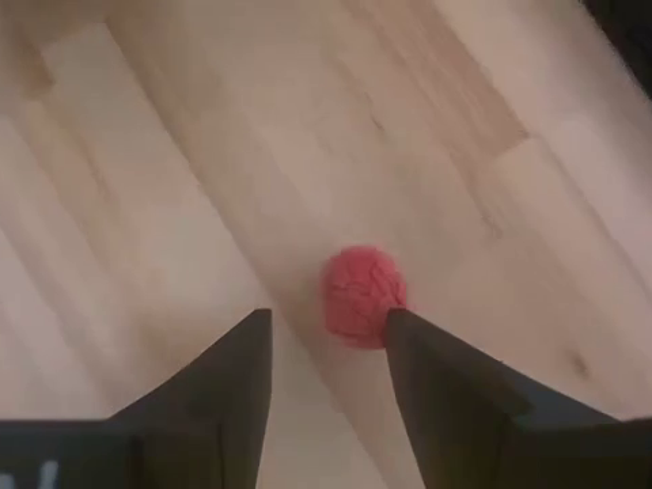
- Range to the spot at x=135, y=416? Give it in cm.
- Depth: 5.5 cm.
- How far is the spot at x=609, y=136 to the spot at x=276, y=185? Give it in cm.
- 10.8 cm or so.
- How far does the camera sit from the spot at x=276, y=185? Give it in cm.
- The camera is 13.7 cm from the spot at x=276, y=185.
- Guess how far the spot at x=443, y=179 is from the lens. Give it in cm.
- Approximately 14.1 cm.
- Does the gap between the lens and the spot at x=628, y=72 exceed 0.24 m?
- Nope.
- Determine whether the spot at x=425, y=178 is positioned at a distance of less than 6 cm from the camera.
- Nope.
